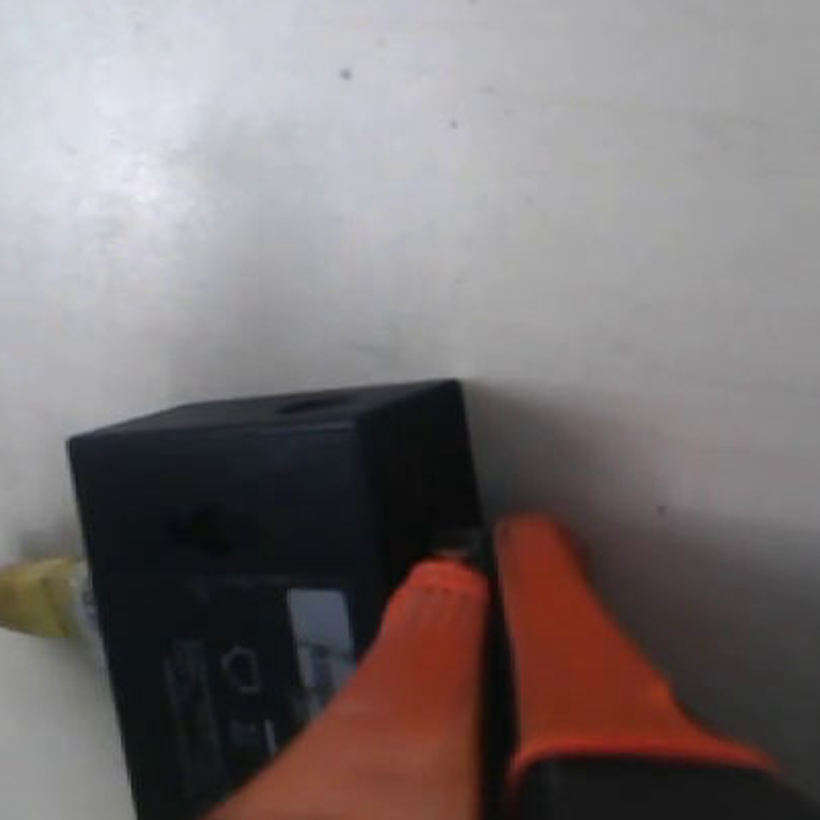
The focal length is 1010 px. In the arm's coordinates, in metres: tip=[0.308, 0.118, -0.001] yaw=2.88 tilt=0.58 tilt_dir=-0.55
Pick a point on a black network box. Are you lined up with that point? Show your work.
Black network box: at (253, 527)
Going straight down, the gripper lands at: (538, 585)
Gap right in the image ≈ -0.020 m
Gap up in the image ≈ 0.013 m
Image right, in the arm's axes = (cos(yaw), sin(yaw)) = (cos(2.88), sin(2.88)) = (-0.966, 0.259)
Image up, in the arm's axes = (-sin(yaw), cos(yaw)) = (-0.259, -0.966)
Move = gap right × image right + gap up × image up = -0.020 × (-0.966, 0.259) + 0.013 × (-0.259, -0.966) = (0.016, -0.018) m
Target = tip + move = (0.308, 0.118) + (0.016, -0.018) = (0.324, 0.100) m
Length of the move = √(0.016² + (-0.018)²) = 0.024 m
Lined up (within 0.02 m)? 0.024 ≥ 0.02, so no
